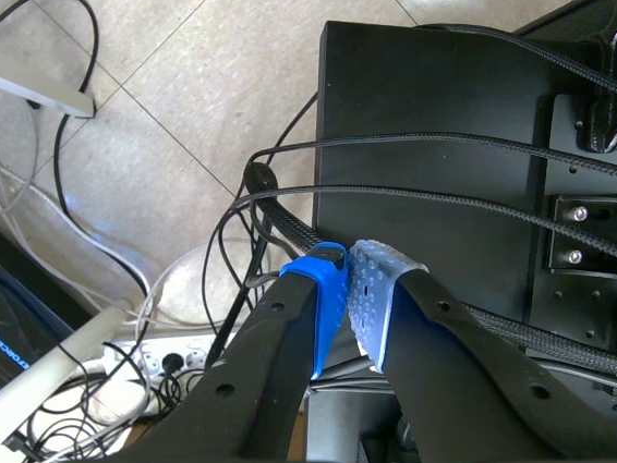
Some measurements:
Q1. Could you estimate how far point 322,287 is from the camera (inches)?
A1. 4.1 inches

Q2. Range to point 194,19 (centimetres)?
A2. 68.5 centimetres

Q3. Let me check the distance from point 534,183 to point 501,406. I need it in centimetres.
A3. 27.2 centimetres

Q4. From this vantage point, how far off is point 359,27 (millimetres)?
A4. 272 millimetres

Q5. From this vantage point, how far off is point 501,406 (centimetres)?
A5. 6.4 centimetres

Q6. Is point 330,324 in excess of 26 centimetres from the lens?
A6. no

